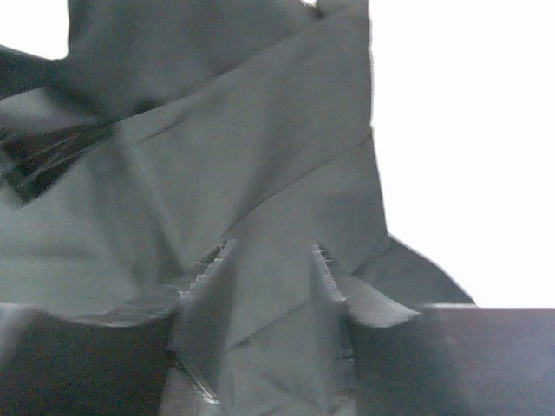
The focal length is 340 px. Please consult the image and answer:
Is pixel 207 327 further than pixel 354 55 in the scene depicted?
No

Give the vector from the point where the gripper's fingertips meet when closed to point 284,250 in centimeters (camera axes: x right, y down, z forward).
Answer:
(0.5, 1.3, 9.0)

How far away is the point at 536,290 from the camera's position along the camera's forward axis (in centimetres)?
19.0

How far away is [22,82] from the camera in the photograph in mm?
243

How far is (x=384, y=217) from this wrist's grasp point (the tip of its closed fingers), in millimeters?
89

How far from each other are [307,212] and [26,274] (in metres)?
0.338

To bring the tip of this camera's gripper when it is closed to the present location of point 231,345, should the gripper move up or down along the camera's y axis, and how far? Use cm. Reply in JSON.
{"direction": "down", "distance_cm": 9.5}

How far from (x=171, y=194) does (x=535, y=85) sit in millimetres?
236

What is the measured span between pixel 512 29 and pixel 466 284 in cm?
13.8

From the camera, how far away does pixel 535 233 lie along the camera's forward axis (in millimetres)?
183

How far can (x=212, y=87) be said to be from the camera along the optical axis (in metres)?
0.224

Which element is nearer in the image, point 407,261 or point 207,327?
point 207,327

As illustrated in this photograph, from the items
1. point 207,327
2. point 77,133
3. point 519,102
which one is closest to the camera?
point 207,327

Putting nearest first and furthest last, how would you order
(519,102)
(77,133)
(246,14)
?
(519,102) → (246,14) → (77,133)

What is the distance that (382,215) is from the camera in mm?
208

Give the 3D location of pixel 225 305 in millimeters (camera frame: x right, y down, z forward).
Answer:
(-21, 35, 121)

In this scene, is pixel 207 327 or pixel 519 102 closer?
pixel 207 327

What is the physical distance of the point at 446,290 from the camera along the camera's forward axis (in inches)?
8.14

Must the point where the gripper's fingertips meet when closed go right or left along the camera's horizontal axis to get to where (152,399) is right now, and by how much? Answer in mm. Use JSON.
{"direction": "left", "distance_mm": 20}

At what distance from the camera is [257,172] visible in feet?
0.747

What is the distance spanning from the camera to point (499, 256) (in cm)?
19.2

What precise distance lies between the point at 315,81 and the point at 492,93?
0.094 meters

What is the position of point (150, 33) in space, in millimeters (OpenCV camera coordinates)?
(-92, -117, 229)

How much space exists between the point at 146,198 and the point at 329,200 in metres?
0.149

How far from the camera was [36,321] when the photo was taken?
36mm

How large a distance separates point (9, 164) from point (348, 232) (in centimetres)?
21.3

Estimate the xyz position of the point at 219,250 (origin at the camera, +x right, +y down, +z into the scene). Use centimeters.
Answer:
(-2.5, 1.7, 12.9)
